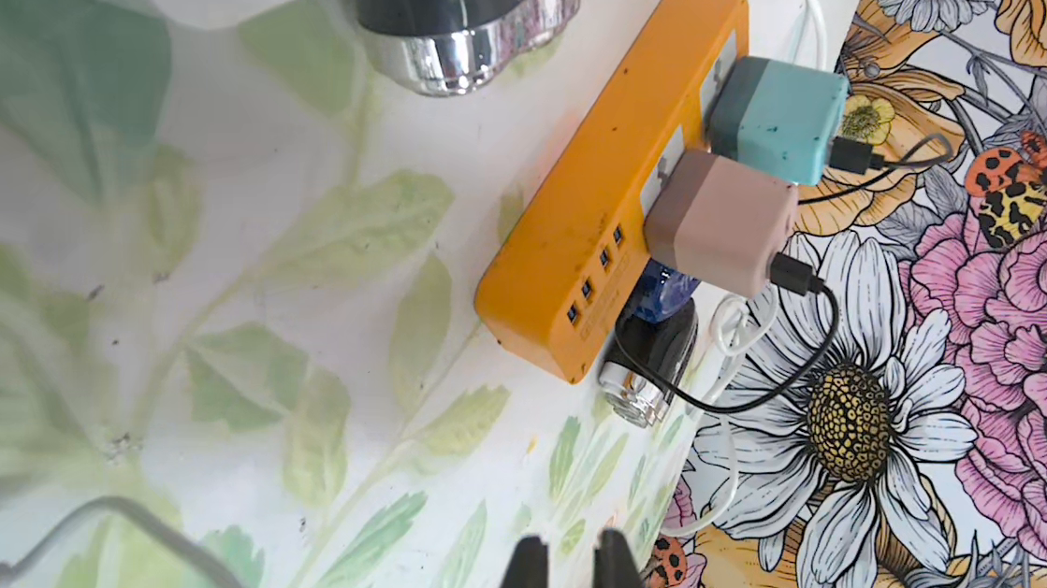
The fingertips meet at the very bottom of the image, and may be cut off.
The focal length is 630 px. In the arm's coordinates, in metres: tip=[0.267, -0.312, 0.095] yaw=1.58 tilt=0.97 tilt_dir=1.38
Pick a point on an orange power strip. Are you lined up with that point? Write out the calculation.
Orange power strip: pixel (569, 265)
Going straight down, the gripper lands at: (235, 317)
Gap right in the picture ≈ 0.093 m
Gap up in the picture ≈ -0.040 m, ignoring height (the point only appears above the landing spot because of the viewpoint)
Picture right, in the arm's axes = (cos(yaw), sin(yaw)) = (cos(1.58), sin(1.58)) = (-0.009, 1.000)
Picture up, in the arm's axes = (-sin(yaw), cos(yaw)) = (-1.000, -0.009)
Move = gap right · picture right + gap up · picture up = 0.093 · (-0.009, 1.000) + (-0.040) · (-1.000, -0.009) = (0.039, 0.093) m
New position = tip + move = (0.267, -0.312) + (0.039, 0.093) = (0.306, -0.219) m
Length of the move = √(0.039² + 0.093²) = 0.101 m
Lined up (within 0.02 m)? 0.101 ≥ 0.02, so no
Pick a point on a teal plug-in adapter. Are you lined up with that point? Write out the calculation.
Teal plug-in adapter: pixel (780, 105)
Going straight down, the gripper lands at: (235, 317)
Gap right in the picture ≈ 0.197 m
Gap up in the picture ≈ -0.019 m, ignoring height (the point only appears above the landing spot because of the viewpoint)
Picture right, in the arm's axes = (cos(yaw), sin(yaw)) = (cos(1.58), sin(1.58)) = (-0.009, 1.000)
Picture up, in the arm's axes = (-sin(yaw), cos(yaw)) = (-1.000, -0.009)
Move = gap right · picture right + gap up · picture up = 0.197 · (-0.009, 1.000) + (-0.019) · (-1.000, -0.009) = (0.017, 0.197) m
New position = tip + move = (0.267, -0.312) + (0.017, 0.197) = (0.284, -0.115) m
Length of the move = √(0.017² + 0.197²) = 0.198 m
Lined up (within 0.02 m)? 0.198 ≥ 0.02, so no
